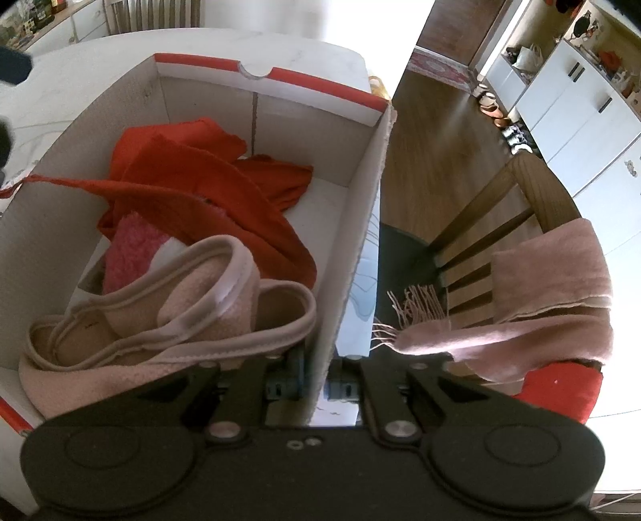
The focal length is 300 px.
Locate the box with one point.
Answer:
(357, 225)

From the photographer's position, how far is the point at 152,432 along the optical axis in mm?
46

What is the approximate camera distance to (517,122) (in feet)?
5.834

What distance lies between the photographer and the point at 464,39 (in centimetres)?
192.6

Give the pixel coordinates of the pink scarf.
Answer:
(553, 289)

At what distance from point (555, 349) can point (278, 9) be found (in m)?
1.263

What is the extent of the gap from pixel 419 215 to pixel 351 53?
919 millimetres

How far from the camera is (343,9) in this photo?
2.696 ft

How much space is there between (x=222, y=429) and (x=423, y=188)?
55.62 inches

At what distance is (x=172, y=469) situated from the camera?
0.123 feet

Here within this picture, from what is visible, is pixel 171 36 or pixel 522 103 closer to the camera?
pixel 171 36

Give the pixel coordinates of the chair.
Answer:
(481,225)

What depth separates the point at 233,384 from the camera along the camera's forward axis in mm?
72

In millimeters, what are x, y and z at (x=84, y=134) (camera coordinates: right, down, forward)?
(-180, -93, 157)

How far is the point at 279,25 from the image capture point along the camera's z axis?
35.05 inches

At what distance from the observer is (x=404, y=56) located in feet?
3.232

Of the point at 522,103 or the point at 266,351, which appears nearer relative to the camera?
the point at 266,351

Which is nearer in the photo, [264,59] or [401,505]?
[401,505]

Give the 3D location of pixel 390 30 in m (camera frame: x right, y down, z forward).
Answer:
(0.258, -0.871, 0.886)

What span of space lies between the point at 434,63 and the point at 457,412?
2.724 metres
